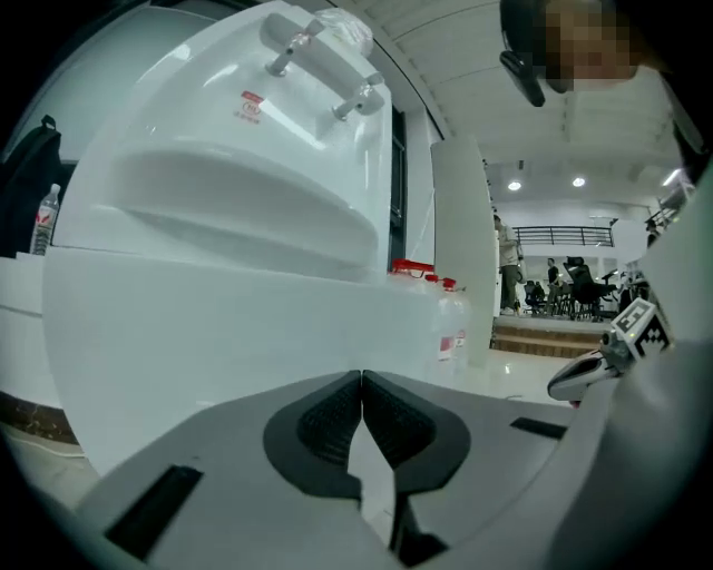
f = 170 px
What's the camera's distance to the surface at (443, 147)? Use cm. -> 113.5 cm
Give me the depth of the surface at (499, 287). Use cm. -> 153.8 cm
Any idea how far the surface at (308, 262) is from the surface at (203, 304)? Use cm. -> 7.6 cm
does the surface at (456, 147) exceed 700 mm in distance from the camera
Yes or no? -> yes
